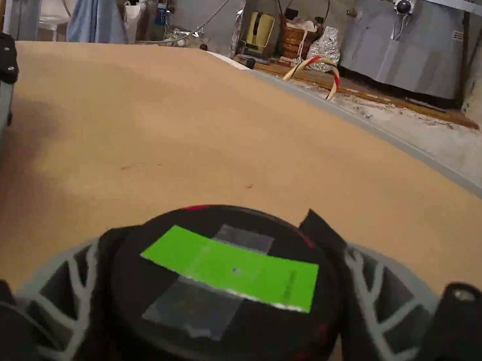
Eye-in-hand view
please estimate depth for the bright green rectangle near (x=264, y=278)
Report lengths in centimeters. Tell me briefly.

From where the picture was taken, the bright green rectangle near (x=264, y=278) is about 8.8cm away.

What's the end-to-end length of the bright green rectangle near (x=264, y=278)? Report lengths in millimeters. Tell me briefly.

The real-world length of the bright green rectangle near (x=264, y=278) comes to approximately 50mm.

